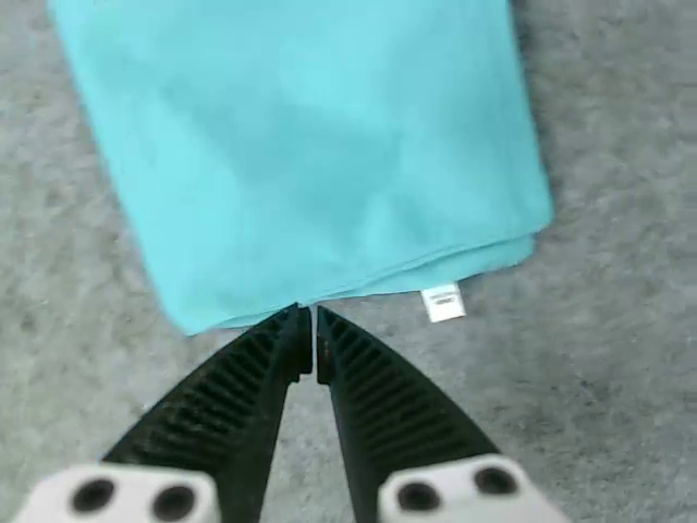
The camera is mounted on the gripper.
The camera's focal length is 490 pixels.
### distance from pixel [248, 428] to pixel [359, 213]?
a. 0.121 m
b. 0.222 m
a

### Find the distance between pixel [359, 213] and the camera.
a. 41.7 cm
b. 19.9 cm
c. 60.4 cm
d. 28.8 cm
b

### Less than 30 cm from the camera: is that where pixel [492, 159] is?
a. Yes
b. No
a

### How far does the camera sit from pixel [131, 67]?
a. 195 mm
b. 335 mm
a

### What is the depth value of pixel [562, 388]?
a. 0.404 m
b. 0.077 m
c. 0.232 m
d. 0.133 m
c

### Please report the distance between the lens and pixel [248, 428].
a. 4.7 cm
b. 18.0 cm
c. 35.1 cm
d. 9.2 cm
d

